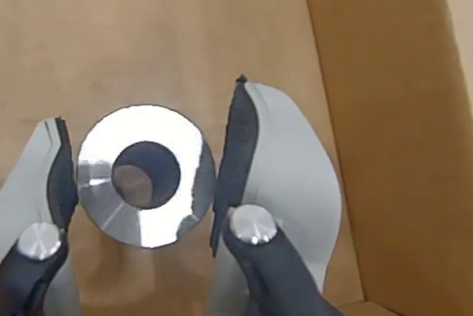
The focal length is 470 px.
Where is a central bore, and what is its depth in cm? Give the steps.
Location: (144, 171)
Endpoints: (122, 151), (170, 198)
Size in the image = sqrt((170 - 122)**2 + (198 - 151)**2) = 67 px
Actual size ~ 1.7 cm
Distance = focal length * actual size / size in the image = 470 * 1.7 / 67 = 11.9 cm
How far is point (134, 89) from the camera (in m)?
0.18
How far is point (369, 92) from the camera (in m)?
0.16
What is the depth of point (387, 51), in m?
0.15
